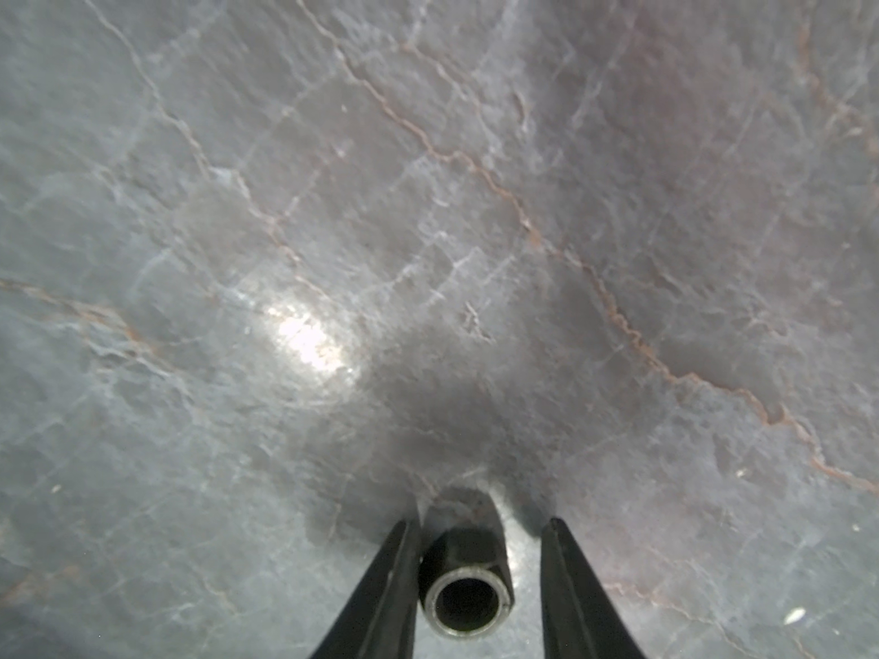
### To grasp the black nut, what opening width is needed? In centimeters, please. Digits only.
2.2

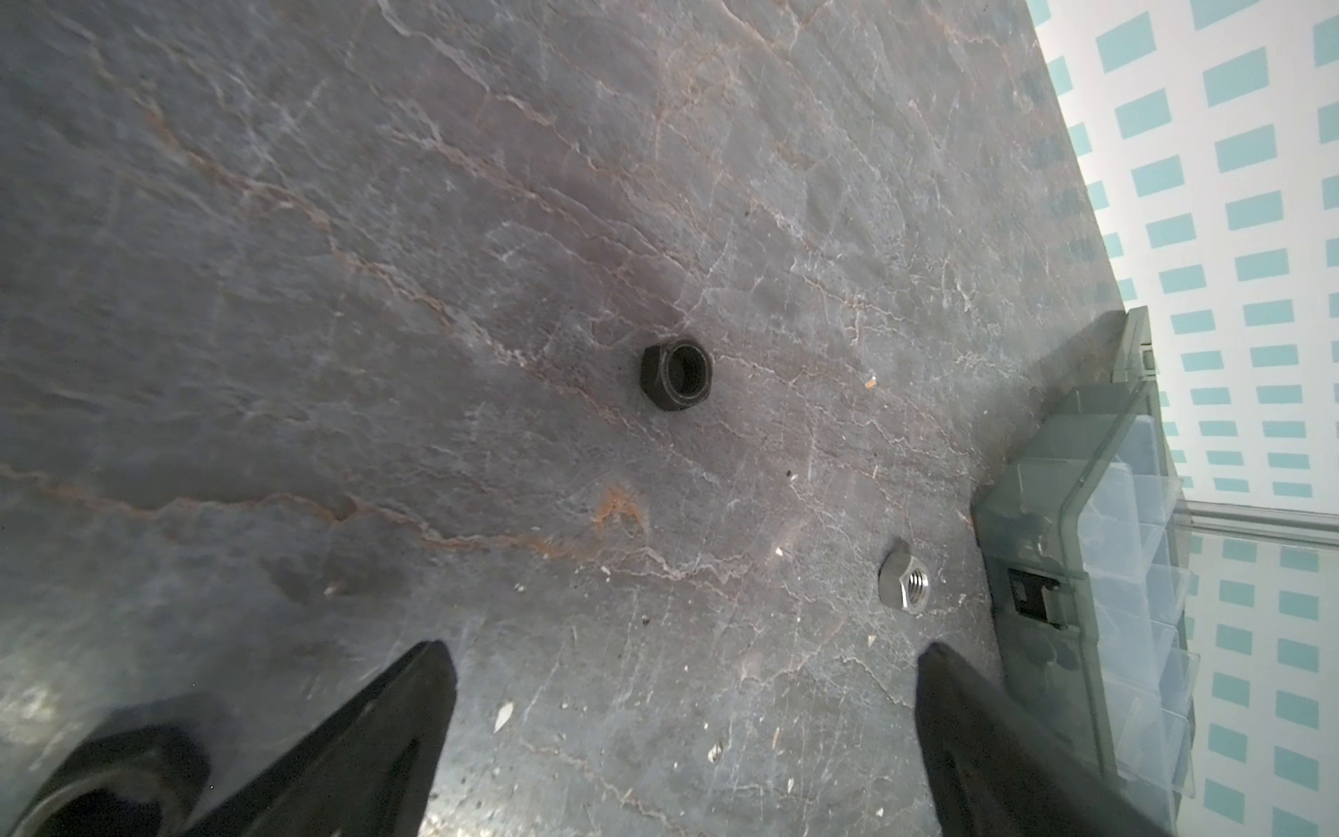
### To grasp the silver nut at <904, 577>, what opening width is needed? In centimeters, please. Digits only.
2.6

